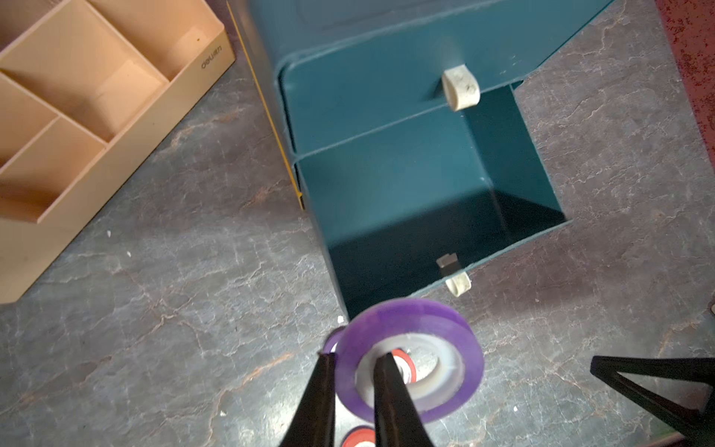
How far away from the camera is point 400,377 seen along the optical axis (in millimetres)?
76

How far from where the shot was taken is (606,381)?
21.1cm

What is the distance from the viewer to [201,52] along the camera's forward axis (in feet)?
0.86

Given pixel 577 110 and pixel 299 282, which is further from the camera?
pixel 577 110

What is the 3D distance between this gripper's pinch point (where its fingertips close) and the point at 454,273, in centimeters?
10.6

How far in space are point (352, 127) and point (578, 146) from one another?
16.48 inches

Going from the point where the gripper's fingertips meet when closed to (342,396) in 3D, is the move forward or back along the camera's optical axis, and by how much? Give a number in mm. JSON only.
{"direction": "back", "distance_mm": 25}

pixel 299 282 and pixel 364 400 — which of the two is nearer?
pixel 364 400

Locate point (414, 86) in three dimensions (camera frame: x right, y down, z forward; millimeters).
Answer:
(31, -66, 131)

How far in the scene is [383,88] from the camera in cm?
12.0

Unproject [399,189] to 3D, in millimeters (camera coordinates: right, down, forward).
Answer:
(43, -28, 238)

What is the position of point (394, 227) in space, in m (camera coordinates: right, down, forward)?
(0.037, 0.005, 0.233)

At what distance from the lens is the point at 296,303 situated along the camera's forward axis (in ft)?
0.92

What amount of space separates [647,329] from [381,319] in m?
0.49

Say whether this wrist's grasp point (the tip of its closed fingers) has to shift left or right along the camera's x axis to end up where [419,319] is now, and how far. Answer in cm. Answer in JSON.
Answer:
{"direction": "right", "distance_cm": 2.2}

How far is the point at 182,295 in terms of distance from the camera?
0.27m

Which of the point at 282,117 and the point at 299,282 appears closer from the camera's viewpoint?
the point at 282,117

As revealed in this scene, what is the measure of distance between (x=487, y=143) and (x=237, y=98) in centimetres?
28.9

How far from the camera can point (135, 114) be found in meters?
0.26

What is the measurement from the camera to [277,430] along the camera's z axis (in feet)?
0.85

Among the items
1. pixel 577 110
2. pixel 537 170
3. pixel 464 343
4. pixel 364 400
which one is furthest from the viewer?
pixel 577 110

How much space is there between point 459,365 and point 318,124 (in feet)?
0.38

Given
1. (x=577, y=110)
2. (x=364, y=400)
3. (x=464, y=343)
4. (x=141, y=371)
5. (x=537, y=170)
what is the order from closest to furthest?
(x=364, y=400) → (x=464, y=343) → (x=537, y=170) → (x=141, y=371) → (x=577, y=110)

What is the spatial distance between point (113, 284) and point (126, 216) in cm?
6.6

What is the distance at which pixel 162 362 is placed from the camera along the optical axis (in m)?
0.25

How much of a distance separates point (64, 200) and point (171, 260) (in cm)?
9.6

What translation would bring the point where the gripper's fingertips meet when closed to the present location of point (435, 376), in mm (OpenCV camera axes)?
(33, 8, 6)
